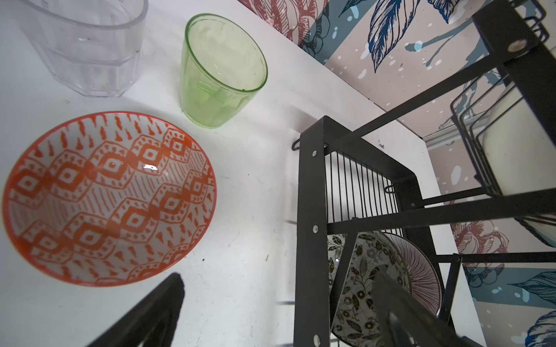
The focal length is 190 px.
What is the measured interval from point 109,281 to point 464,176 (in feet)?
3.07

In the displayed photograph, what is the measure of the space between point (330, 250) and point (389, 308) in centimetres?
19.9

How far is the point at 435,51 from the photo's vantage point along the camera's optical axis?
497mm

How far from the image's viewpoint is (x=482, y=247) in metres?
0.60

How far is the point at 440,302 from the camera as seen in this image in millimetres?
213

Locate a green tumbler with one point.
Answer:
(222, 71)

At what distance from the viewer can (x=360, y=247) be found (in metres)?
0.26

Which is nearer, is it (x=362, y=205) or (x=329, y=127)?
(x=329, y=127)

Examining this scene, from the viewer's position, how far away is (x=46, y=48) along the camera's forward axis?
0.467 feet

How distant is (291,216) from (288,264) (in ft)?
0.19

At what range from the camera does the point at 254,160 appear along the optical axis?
277mm

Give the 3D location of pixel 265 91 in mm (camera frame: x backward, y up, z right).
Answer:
(-336, 125, -19)

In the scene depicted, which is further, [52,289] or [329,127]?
[329,127]

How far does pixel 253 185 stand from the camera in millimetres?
263

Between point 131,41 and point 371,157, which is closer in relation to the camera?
point 131,41

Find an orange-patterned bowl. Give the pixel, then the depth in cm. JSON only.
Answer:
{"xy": [109, 198], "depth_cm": 16.6}

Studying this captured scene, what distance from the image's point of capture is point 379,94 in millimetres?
613

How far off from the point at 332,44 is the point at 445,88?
1.304ft

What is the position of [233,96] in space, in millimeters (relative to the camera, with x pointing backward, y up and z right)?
(-185, 65, -41)
